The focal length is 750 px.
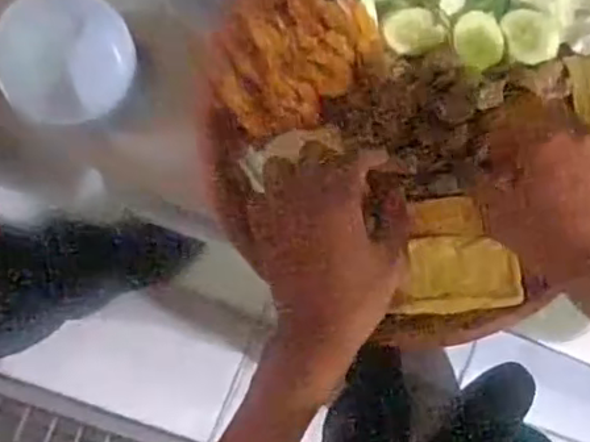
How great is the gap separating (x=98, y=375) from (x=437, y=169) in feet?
3.48

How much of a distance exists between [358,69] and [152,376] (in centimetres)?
102.4

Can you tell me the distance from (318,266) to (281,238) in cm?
3.0

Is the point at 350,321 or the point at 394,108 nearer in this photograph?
the point at 350,321

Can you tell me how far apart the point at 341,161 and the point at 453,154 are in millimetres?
108

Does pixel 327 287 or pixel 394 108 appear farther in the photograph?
pixel 394 108

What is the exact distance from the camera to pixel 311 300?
18.86 inches

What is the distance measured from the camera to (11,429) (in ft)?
4.89

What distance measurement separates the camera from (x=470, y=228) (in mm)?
560

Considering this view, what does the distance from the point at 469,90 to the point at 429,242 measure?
118 millimetres

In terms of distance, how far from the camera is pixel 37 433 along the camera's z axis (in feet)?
4.88

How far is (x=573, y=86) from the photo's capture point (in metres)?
0.56

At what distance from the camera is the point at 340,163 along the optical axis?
0.50 metres

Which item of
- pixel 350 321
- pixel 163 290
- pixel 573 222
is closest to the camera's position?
pixel 573 222

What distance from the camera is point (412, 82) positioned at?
56.1 cm

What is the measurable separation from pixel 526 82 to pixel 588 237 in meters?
0.19

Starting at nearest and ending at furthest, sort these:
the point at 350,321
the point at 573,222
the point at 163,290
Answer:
the point at 573,222, the point at 350,321, the point at 163,290

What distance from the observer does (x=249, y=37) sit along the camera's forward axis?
0.55 metres

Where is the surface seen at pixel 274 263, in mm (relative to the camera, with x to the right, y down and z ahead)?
(-11, 27, 488)

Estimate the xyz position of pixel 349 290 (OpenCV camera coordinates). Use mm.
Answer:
(36, 44, 483)

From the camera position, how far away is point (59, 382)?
1465mm

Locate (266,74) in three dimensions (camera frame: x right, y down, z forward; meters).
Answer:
(-0.018, -0.104, 0.552)
